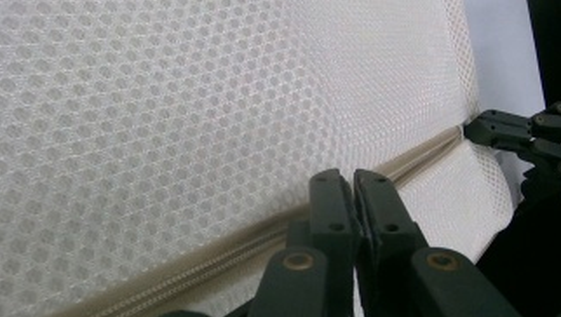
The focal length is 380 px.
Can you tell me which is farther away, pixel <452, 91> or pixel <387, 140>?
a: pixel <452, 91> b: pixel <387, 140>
a: pixel <452, 91>
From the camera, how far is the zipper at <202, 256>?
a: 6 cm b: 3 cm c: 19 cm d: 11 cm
d: 11 cm
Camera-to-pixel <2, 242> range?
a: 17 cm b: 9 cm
b: 9 cm
